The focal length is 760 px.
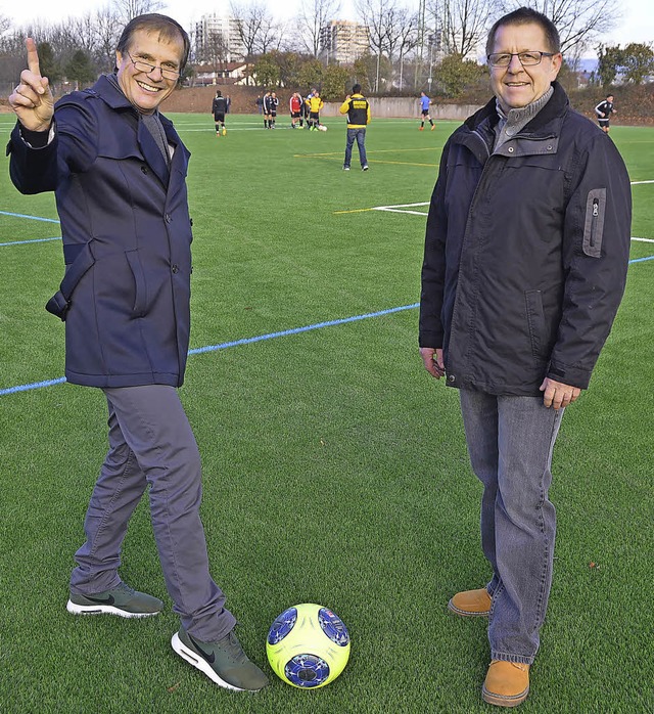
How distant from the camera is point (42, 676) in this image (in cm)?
266

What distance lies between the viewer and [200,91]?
75250 millimetres

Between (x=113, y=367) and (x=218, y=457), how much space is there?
1937 millimetres

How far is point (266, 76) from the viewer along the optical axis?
74312 millimetres

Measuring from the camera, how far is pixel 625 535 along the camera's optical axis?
3537mm

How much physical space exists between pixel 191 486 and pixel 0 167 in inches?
795

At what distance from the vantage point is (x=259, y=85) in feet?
250

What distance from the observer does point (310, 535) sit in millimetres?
3553

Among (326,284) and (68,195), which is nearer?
(68,195)

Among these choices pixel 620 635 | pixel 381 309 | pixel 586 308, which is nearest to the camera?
pixel 586 308

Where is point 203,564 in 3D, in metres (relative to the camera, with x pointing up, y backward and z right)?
(-0.70, -2.59, -0.42)

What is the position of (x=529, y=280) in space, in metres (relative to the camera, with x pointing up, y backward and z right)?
(0.24, -2.38, 0.63)

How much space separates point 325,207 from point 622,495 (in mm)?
10536

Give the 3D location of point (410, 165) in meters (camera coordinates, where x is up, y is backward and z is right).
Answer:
(5.38, -21.44, 2.34)

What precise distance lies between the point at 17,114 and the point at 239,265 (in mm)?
7134

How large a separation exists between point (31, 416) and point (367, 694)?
3.05 meters

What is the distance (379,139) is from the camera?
32.8 m

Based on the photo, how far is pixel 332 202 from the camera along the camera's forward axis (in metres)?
14.3

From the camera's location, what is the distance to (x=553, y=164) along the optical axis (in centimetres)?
229

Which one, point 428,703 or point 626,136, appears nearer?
point 428,703

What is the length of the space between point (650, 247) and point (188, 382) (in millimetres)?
7576

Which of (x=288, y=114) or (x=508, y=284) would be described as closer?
(x=508, y=284)

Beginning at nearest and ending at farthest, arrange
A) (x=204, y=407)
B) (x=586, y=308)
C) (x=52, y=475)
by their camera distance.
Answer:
(x=586, y=308) < (x=52, y=475) < (x=204, y=407)
